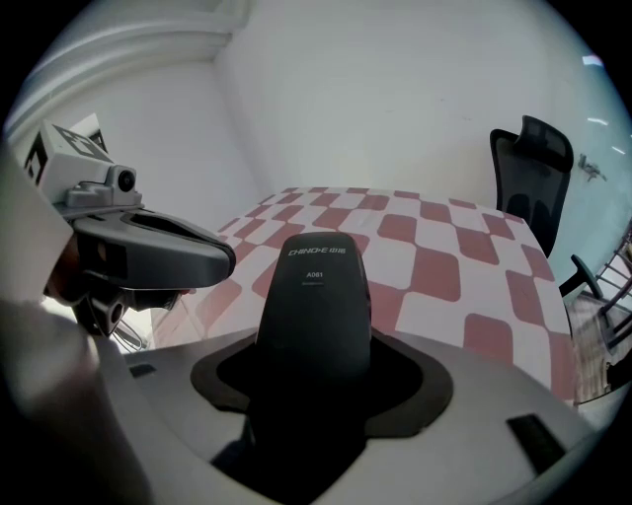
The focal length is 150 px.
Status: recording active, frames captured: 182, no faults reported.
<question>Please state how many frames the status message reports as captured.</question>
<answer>The status message reports 182 captured frames.</answer>
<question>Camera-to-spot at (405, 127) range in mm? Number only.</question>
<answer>570</answer>
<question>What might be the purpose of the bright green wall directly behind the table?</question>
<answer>The wall is white, not green.</answer>
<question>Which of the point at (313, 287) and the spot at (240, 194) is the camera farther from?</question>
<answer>spot at (240, 194)</answer>
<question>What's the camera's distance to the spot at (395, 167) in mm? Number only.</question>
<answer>736</answer>
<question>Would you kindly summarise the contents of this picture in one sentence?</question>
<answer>A wide-angle view shows a black rounded device in the foreground before a table with a red-and-white checked covering, with a grey camera-equipped device on the left and a black chair on the right.</answer>
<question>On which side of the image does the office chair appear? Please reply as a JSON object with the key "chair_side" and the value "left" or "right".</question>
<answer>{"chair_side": "right"}</answer>
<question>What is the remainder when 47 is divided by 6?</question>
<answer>The remainder is 5.</answer>
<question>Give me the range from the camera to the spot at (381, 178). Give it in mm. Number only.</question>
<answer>822</answer>
